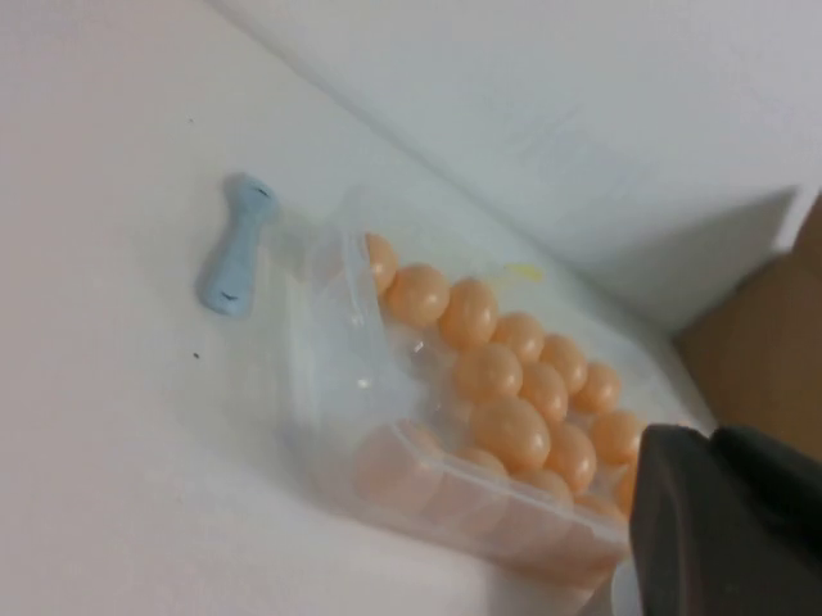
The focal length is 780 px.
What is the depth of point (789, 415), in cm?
78.6
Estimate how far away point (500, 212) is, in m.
0.832
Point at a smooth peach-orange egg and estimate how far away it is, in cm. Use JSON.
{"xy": [418, 294], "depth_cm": 49.3}
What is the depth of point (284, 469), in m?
0.360
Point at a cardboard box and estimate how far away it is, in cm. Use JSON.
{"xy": [752, 353], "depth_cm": 86.3}
